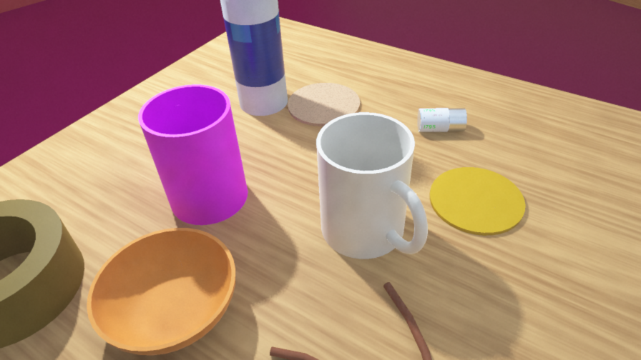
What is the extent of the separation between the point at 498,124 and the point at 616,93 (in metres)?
1.62

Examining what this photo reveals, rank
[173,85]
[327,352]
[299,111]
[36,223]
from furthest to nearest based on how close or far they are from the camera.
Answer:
[173,85] > [299,111] > [36,223] > [327,352]

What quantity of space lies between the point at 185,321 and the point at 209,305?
2.2cm

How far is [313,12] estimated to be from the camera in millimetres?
2470

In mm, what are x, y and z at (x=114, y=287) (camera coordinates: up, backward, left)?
(-86, -376, 163)

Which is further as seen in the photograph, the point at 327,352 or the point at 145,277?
the point at 145,277

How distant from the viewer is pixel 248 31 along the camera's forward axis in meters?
0.50

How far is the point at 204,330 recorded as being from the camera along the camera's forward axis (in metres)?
0.33

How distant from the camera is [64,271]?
378 mm

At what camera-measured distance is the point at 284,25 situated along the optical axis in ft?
2.45

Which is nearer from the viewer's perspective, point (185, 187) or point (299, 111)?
point (185, 187)

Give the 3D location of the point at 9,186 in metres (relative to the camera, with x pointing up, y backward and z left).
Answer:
(-0.006, -0.496, 0.325)

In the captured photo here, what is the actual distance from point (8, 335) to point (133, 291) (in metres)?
0.09

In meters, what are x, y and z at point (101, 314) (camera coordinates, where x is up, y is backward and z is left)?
(-0.101, -0.353, 0.163)

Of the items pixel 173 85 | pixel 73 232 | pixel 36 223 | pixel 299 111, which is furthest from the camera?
pixel 173 85

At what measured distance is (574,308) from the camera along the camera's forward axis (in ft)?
1.21

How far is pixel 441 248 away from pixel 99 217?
32.3cm

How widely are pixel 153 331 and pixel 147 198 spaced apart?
15.6 centimetres

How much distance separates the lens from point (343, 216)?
0.38m

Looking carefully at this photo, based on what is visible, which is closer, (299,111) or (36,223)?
(36,223)

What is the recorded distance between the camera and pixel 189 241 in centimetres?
40.0

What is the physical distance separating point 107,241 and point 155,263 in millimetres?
68

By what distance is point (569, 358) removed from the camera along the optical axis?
1.110ft
